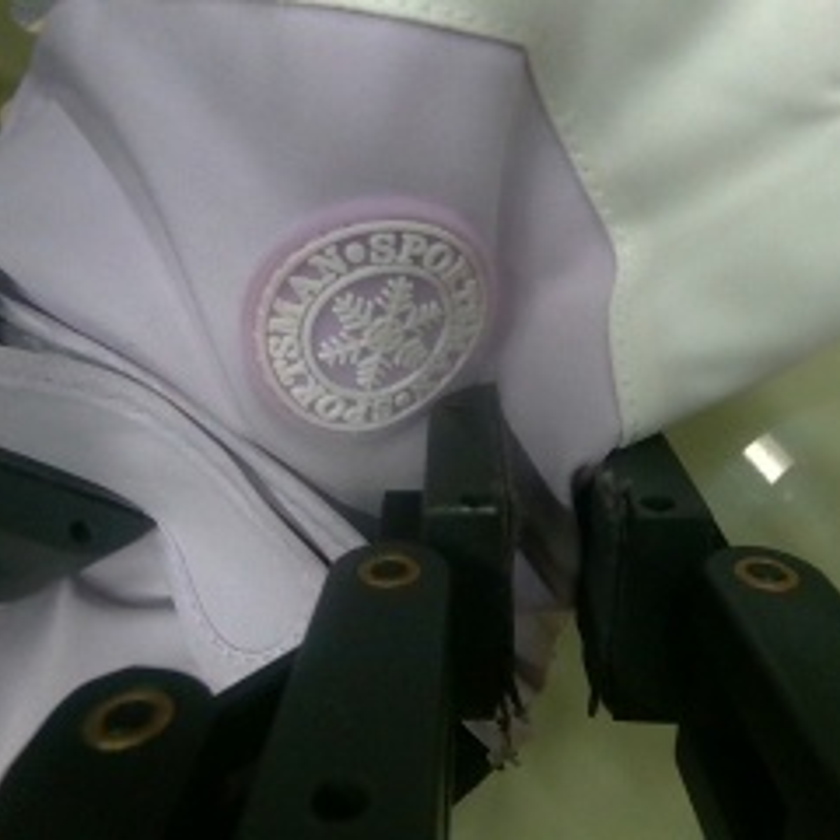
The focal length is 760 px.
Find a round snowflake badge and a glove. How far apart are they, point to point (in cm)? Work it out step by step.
Round snowflake badge: pixel (372, 306), depth ≈ 8.0 cm
Glove: pixel (327, 211), depth ≈ 7.4 cm
Gap across the image ≈ 0.9 cm
Depth gap = 8.0 - 7.4 = 0.6 cm
Straight-line distance = sqrt(gap across the image^2 + depth gap^2) = sqrt(0.9^2 + 0.6^2) = 1.1 cm
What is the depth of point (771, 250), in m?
0.079
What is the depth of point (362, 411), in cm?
8.6
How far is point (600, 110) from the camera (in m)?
0.076
